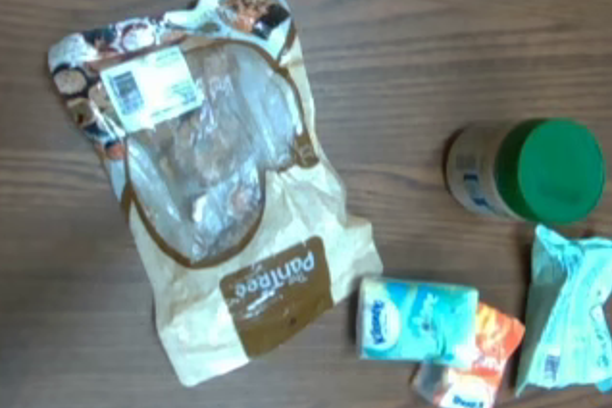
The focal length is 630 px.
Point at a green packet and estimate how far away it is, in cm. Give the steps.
Position in the image: (568, 358)
Edges: (566, 385), (580, 241)
Size in pixels = √((580 − 566)² + (385 − 241)²) = 145 px
Real size ≈ 10.8 cm
Distance = focal length × real size ÷ size in pixels = 630 × 10.8 ÷ 145 = 46.9 cm
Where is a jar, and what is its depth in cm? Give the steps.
Position in the image: (524, 168)
Edges: (445, 171), (605, 171)
Size in pixels = 605 − 445 = 160 px
Real size ≈ 10.1 cm
Distance = focal length × real size ÷ size in pixels = 630 × 10.1 ÷ 160 = 39.8 cm
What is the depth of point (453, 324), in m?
0.40
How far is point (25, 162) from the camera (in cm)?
37.6
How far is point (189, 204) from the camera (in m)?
0.38
